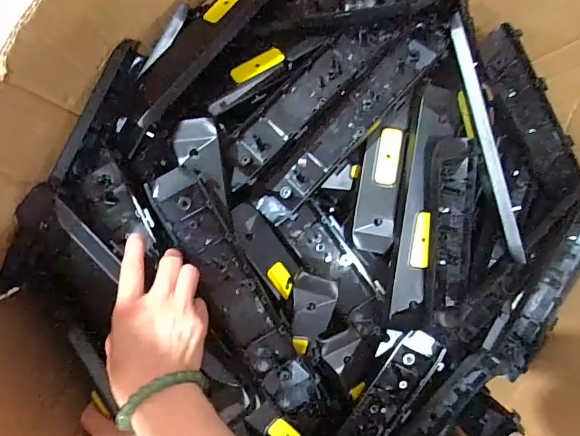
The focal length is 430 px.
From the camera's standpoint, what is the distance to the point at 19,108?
0.34m

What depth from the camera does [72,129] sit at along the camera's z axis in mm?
423

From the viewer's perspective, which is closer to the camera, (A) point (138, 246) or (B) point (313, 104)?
(A) point (138, 246)

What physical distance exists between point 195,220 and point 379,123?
0.736ft

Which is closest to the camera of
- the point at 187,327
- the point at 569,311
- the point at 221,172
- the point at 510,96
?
the point at 187,327

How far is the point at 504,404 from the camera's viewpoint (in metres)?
0.55

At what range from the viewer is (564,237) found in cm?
53.3

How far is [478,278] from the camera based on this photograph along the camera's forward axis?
499mm

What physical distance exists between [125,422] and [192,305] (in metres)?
0.10

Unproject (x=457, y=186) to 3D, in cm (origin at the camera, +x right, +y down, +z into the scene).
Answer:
(18.5, -3.5, 47.3)

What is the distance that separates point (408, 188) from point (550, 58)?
220mm

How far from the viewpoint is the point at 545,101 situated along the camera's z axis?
1.620 feet

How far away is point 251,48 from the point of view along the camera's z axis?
0.47 meters

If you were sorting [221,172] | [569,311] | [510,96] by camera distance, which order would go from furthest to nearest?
[569,311]
[510,96]
[221,172]

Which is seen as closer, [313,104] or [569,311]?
[313,104]

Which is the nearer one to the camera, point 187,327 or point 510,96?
point 187,327

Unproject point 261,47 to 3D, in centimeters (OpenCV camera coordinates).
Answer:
(-3.1, -18.7, 47.1)

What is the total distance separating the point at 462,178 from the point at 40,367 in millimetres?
481

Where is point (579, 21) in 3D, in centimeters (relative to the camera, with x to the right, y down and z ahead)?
(28.4, -19.3, 42.2)

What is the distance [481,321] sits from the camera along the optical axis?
512 millimetres

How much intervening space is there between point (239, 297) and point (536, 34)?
430 millimetres

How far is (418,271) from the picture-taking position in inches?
19.24

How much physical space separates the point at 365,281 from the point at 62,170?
34.6 centimetres
